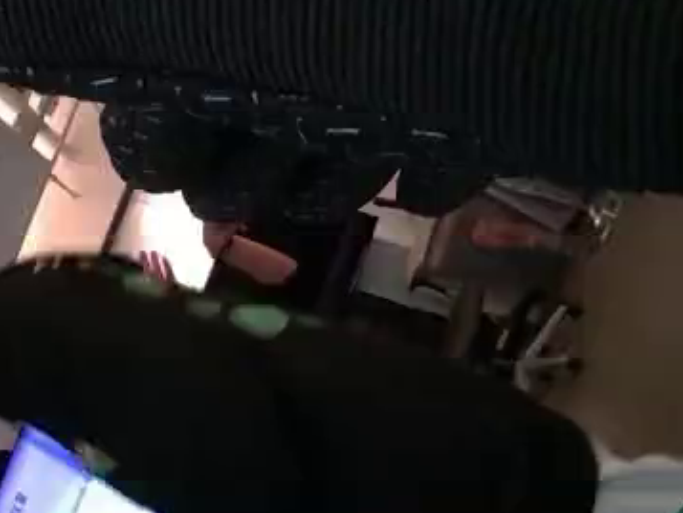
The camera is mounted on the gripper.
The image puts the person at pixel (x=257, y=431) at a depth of 25.8 in.
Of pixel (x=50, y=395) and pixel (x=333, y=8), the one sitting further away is pixel (x=50, y=395).
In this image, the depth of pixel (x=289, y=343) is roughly 30.8 in.
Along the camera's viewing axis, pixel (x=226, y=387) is 26.2 in out.
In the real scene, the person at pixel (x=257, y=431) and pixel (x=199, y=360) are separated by 3.2 in, point to point.
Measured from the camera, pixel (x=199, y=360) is 26.7 in away.
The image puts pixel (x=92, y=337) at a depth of 26.8 in.
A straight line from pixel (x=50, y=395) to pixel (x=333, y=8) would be 27.2 in long.
